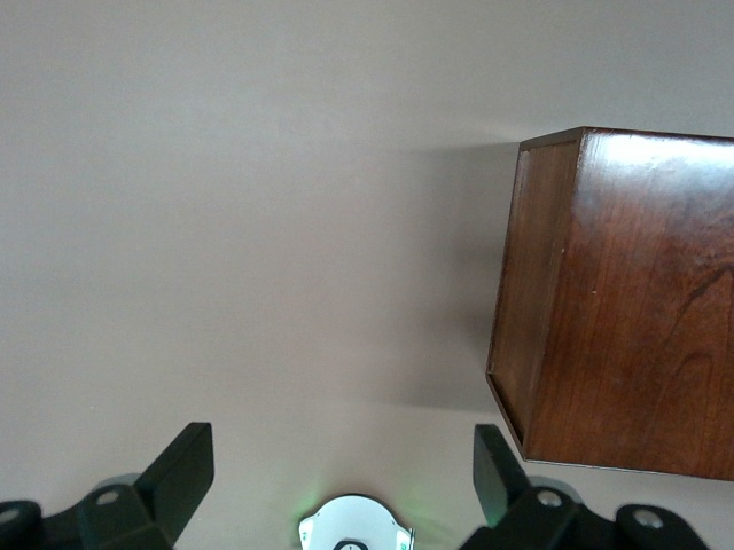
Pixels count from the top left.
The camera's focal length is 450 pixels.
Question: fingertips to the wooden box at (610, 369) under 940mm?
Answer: Yes

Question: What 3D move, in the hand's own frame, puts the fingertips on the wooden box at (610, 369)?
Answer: 252mm right, 53mm down and 279mm forward

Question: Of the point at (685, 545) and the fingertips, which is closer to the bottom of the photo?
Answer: The point at (685, 545)

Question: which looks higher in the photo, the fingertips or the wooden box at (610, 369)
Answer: The wooden box at (610, 369)

